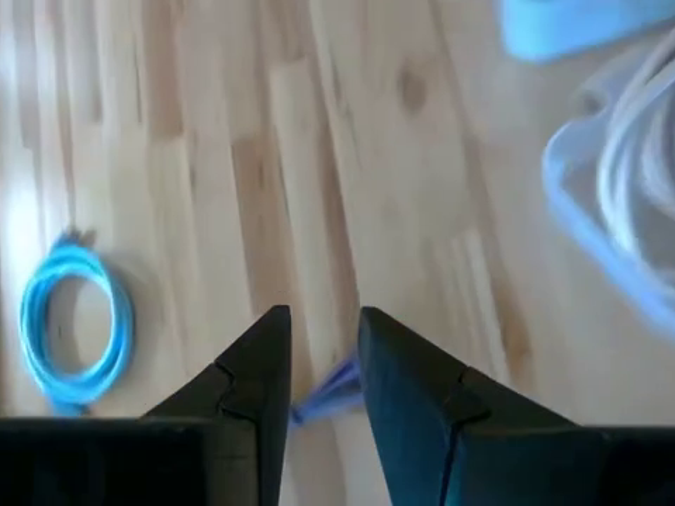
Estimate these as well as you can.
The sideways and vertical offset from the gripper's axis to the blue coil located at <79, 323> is 20.8 centimetres to the left and 15.4 centimetres down.
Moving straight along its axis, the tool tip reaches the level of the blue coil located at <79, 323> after 29.1 centimetres.
